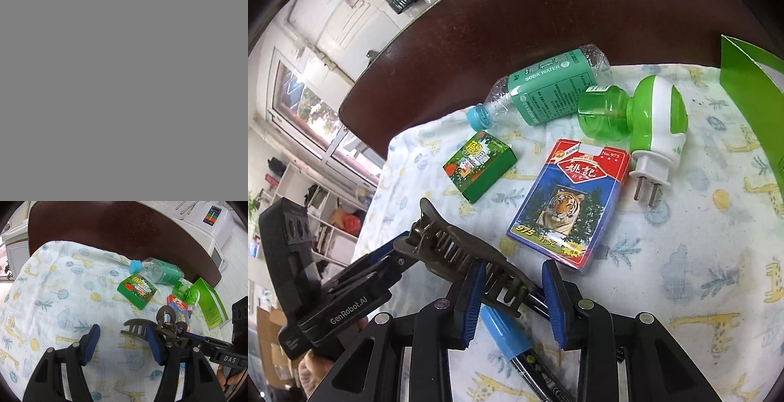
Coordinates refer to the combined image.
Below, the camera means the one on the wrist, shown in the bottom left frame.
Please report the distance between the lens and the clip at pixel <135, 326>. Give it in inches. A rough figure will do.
The estimated depth of the clip at pixel <135, 326> from the camera is 5 inches.
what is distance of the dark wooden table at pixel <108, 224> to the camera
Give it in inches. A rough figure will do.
In camera coordinates, the dark wooden table at pixel <108, 224> has a depth of 6 inches.
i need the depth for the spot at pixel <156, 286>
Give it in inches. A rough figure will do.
Looking through the camera, the spot at pixel <156, 286> is about 9 inches away.
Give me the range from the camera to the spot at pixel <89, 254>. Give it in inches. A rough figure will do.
The picture puts the spot at pixel <89, 254> at a depth of 7 inches.
